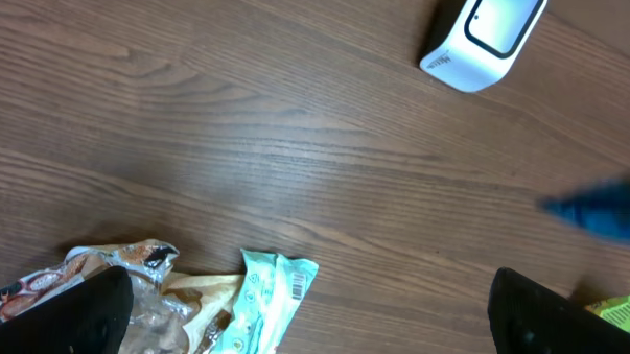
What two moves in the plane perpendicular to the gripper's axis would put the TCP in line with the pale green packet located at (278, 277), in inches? left 1.1 inches; down 6.5 inches
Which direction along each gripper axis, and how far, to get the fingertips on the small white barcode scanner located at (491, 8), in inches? right 7.8 inches; up 2.6 inches; forward 13.0 inches
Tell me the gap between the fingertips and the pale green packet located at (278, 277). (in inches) ~9.6 inches
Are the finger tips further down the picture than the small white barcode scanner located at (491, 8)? yes
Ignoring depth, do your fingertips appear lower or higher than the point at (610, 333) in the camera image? higher
